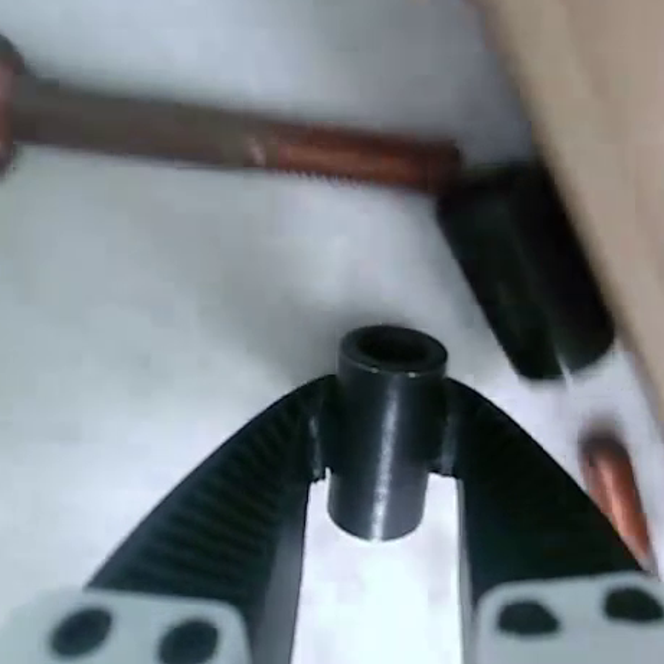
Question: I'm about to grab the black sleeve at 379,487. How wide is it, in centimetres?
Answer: Best guess: 2.6 centimetres.

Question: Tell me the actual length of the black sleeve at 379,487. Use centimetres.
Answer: That's around 4.1 centimetres.

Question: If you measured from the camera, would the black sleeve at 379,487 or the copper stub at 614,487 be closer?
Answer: The black sleeve is nearer.

